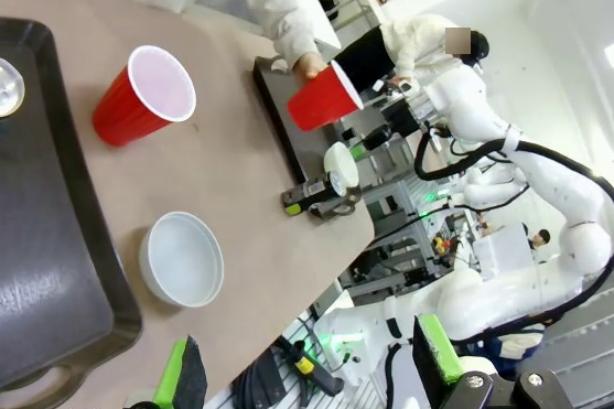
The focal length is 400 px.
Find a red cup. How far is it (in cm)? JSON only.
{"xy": [137, 96], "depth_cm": 36.5}
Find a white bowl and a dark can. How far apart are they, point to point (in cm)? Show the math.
White bowl: pixel (181, 258), depth ≈ 47.5 cm
Dark can: pixel (327, 186), depth ≈ 72.3 cm
Gap across the image ≈ 22.2 cm
Depth gap = 72.3 - 47.5 = 24.8 cm
Straight-line distance = √(gap across the image² + depth gap²) = √(22.2² + 24.8²) = 33.3 cm
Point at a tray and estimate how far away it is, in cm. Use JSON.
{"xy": [34, 298], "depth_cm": 29.9}
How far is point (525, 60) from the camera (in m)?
3.444
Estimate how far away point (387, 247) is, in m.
2.502
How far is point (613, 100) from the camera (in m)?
2.586
